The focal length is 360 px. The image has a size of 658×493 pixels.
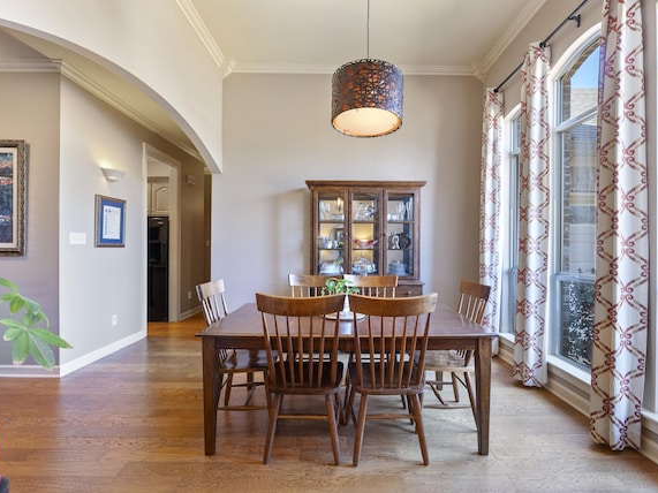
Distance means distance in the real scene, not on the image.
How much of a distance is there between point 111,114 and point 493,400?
14.9 ft

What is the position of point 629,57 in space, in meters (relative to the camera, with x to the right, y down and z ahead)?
(1.71, -1.08, 1.97)

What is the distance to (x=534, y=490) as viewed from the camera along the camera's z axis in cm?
171

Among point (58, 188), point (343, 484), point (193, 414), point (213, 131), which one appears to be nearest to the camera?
point (343, 484)

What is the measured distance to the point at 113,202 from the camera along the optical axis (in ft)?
12.8

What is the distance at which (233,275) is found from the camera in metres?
4.26

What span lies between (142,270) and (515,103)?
463 cm

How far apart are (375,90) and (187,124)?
2155 millimetres

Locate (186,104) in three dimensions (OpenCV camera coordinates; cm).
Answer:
(-134, -134, 344)

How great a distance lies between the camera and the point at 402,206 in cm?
395

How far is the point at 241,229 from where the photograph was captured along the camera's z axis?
4.26 meters

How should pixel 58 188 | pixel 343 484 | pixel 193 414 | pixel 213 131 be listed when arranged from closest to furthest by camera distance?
1. pixel 343 484
2. pixel 193 414
3. pixel 58 188
4. pixel 213 131

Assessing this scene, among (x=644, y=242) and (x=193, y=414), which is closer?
(x=644, y=242)

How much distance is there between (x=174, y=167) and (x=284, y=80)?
2.23m

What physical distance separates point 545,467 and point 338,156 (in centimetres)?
342

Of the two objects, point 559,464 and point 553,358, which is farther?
point 553,358

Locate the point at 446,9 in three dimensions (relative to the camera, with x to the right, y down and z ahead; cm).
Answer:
(105, -211, 316)

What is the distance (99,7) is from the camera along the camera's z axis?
231 centimetres

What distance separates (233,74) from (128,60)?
72.6 inches

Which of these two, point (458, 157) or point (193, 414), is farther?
point (458, 157)

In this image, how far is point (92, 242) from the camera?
3658 millimetres

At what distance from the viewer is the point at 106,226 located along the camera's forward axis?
3823 mm

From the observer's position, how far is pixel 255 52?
13.0 feet
